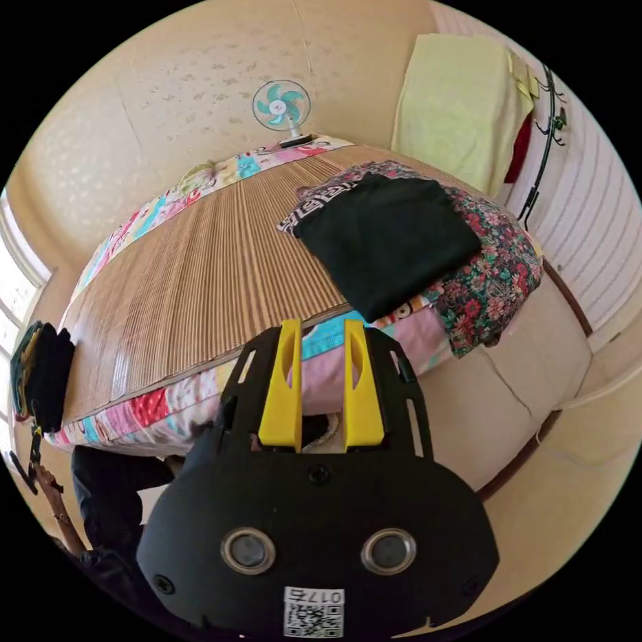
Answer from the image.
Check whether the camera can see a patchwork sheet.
Yes.

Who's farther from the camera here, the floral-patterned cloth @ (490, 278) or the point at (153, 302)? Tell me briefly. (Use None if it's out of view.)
The point at (153, 302) is more distant.

